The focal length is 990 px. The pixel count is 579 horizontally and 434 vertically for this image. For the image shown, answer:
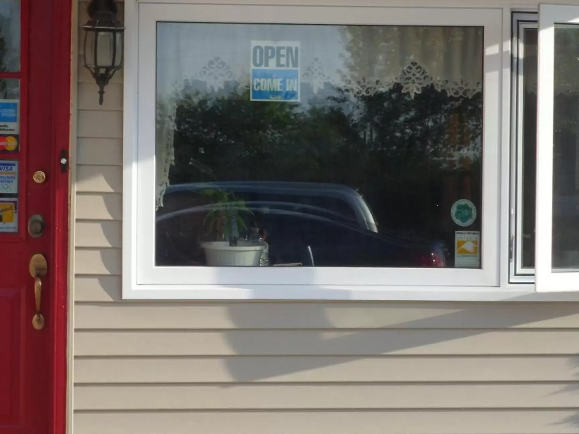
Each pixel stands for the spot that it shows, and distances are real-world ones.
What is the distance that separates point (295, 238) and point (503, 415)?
3.77 ft

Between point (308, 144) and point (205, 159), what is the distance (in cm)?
44

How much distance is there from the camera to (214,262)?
4.17 meters

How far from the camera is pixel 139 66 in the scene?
4.05 m

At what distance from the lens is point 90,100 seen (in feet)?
13.2

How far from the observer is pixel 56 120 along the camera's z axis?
158 inches

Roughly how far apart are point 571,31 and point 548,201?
0.73 m

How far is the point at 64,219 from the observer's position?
4015mm

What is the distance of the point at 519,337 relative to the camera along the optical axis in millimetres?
4220

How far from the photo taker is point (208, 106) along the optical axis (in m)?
4.17

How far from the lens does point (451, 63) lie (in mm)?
4225

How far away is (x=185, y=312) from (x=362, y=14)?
1.44 meters

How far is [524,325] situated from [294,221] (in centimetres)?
106

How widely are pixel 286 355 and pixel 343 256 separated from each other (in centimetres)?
48

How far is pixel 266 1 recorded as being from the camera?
13.4 ft

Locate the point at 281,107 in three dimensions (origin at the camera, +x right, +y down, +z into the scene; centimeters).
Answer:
(-3, -47, 420)

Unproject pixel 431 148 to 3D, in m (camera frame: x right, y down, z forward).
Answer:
(0.60, -0.29, 4.24)

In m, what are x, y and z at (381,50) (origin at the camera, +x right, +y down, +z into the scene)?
(0.39, -0.70, 4.21)
